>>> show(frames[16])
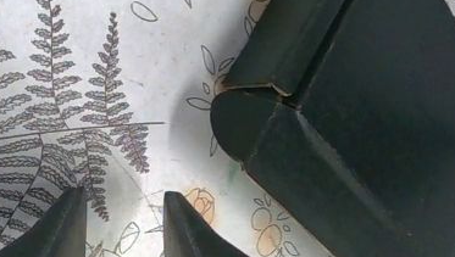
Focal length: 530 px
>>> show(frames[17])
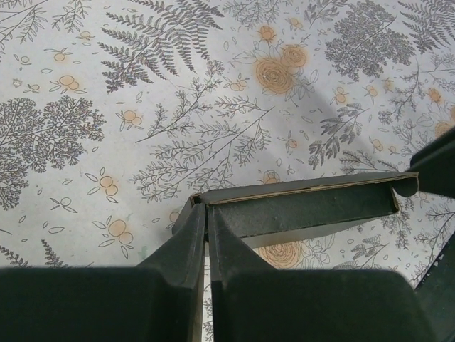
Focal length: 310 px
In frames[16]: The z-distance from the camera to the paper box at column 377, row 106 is 7 inches.
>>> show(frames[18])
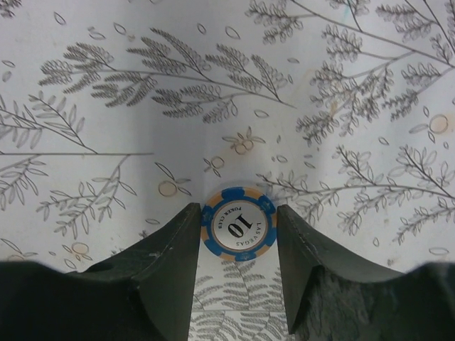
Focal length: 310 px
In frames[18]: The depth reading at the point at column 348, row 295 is 2 inches.
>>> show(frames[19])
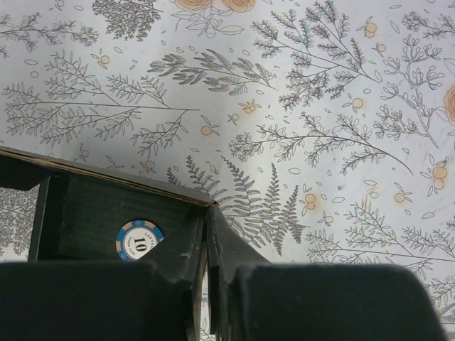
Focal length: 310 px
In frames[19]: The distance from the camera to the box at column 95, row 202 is 10 inches.
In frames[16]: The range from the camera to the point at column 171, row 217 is 5 inches.
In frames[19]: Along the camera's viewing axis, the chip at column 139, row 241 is 10 inches out.
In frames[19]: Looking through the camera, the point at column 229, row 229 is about 4 inches away.
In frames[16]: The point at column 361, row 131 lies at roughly 7 inches from the camera.
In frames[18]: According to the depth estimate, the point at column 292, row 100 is 5 inches from the camera.
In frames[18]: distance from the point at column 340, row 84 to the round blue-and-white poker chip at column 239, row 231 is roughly 3 inches
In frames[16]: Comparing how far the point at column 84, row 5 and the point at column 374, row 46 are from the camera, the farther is the point at column 374, row 46.
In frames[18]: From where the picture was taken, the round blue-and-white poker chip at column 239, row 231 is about 6 inches away.
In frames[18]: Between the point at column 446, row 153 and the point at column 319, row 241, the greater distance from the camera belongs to the point at column 446, row 153.
